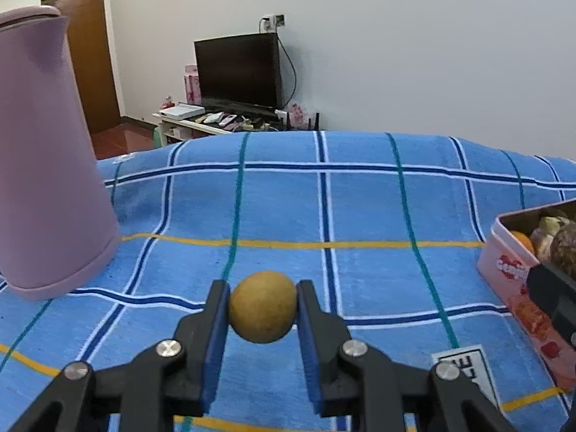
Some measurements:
Sorting the small round tan fruit @ (263,308) and the tall lilac kettle by pixel row counted from the top, largest first, which ends up first in the list: the small round tan fruit @ (263,308) or the tall lilac kettle?
the small round tan fruit
If the tall lilac kettle and the small round tan fruit @ (263,308) were swept rightward together in the camera's view, which of the small round tan fruit @ (263,308) or the tall lilac kettle would be at the back, liable to be bumped from behind?
the tall lilac kettle
To drag the small round tan fruit @ (263,308) away from the tall lilac kettle, should I pull it rightward in the picture?
yes
To drag the box @ (506,266) toward the middle of the image, which side of it do you hold, right or left?
left
Does a band rising from the image's bottom edge touch the small round tan fruit @ (263,308) before it touches the tall lilac kettle?
yes
Suppose a camera move to centre the box @ (506,266) is too small. Which side of centre will the box @ (506,266) still be on, right or left?
right
